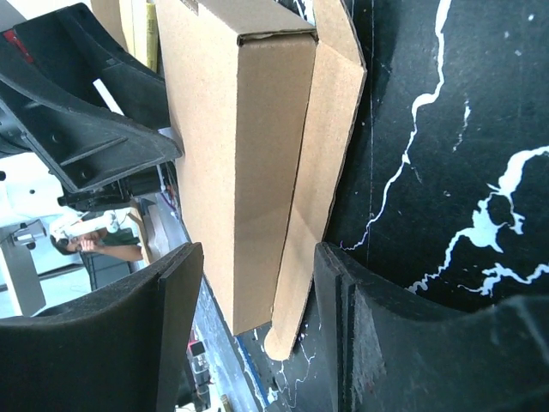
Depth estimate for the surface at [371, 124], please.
0.109 metres
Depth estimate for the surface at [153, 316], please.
0.088 metres
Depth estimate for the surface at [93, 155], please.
0.233 metres
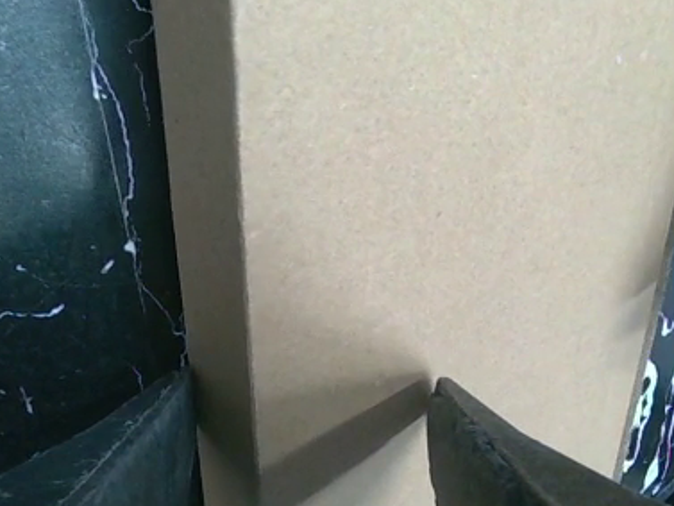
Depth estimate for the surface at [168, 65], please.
0.112 metres
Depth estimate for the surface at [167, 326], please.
0.141 metres
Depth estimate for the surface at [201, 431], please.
0.141 metres
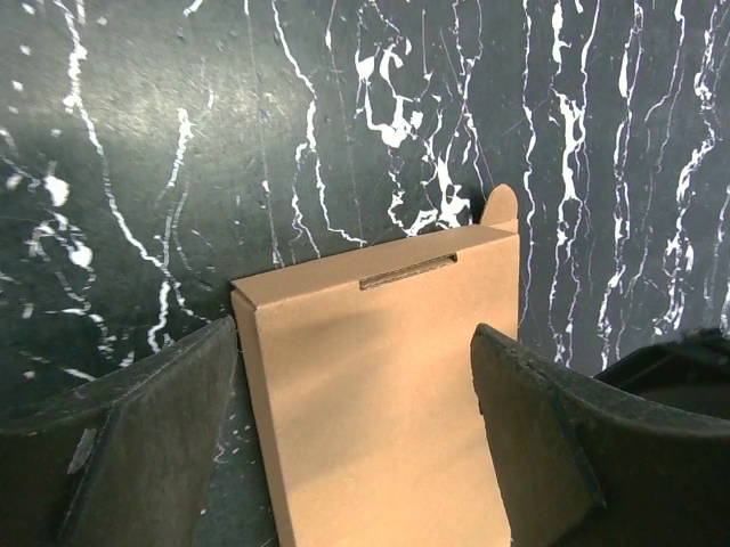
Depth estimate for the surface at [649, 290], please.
0.362 metres
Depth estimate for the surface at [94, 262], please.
0.150 metres
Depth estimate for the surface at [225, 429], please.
0.190 metres
